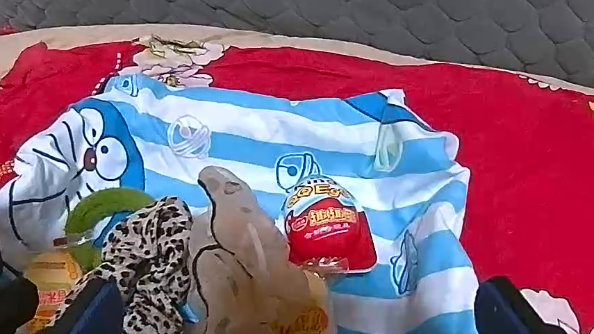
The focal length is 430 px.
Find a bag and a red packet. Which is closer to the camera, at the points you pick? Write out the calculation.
Bag: at (236, 263), depth ≈ 18.2 cm
Red packet: at (326, 228), depth ≈ 23.5 cm
Depths: 18.2 < 23.5
Closer to the camera: bag
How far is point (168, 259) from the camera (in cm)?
22.6
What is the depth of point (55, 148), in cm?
29.3
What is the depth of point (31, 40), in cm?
52.5
